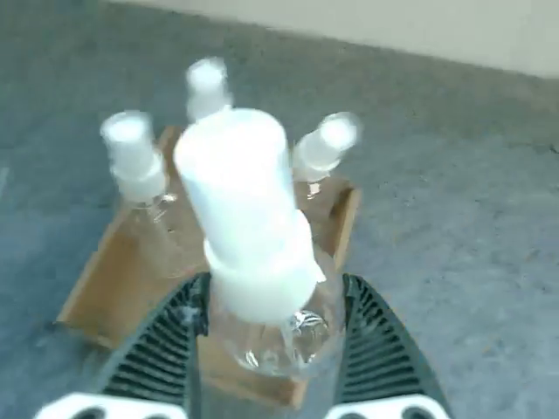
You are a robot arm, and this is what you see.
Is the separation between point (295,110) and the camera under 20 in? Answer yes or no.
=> Yes
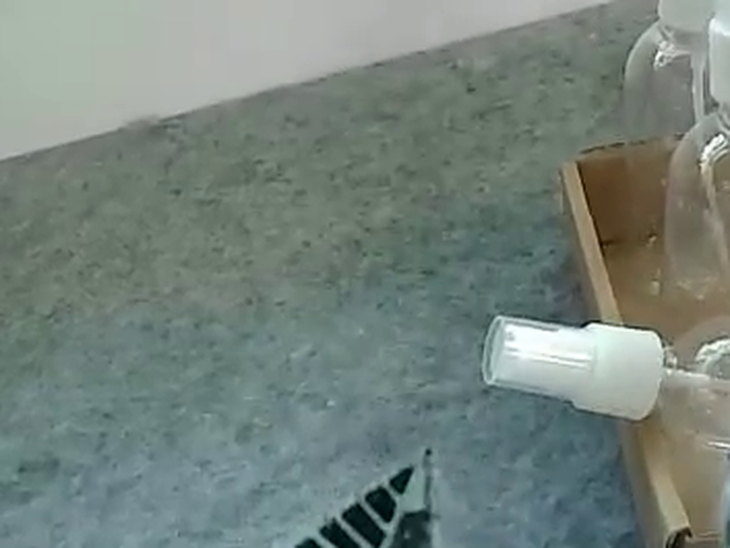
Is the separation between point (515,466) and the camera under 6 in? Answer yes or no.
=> No
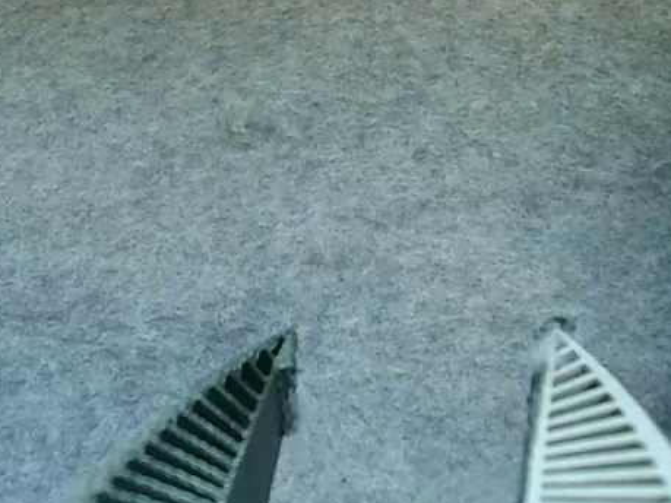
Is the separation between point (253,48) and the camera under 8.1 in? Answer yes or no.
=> No
